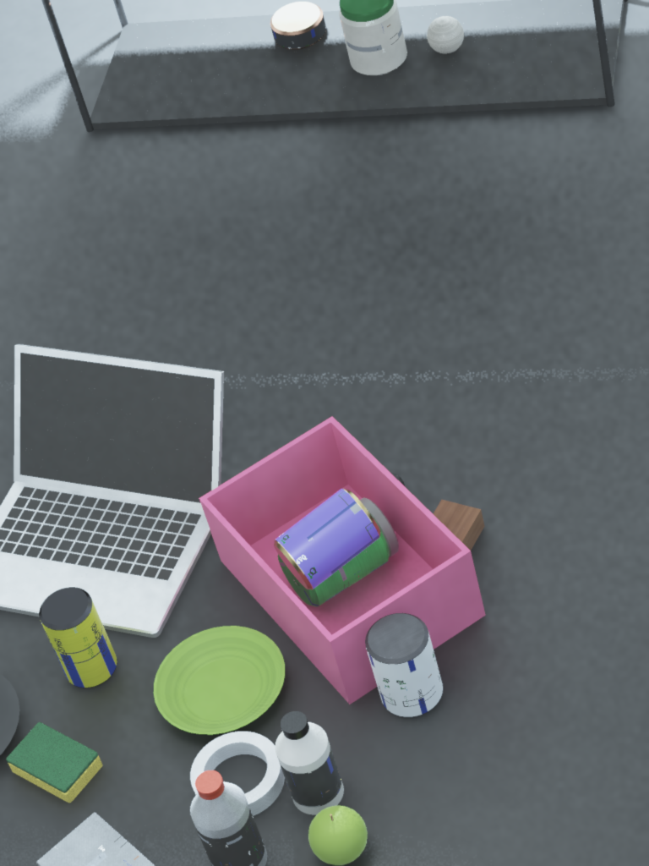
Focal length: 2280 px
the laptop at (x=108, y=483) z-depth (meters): 2.99
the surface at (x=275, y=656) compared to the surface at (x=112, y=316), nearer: surface at (x=275, y=656)
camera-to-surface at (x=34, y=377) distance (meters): 3.00
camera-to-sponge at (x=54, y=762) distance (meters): 2.68
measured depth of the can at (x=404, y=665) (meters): 2.59
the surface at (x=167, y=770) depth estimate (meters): 2.68
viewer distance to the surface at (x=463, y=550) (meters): 2.66
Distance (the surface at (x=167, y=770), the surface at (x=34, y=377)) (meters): 0.60
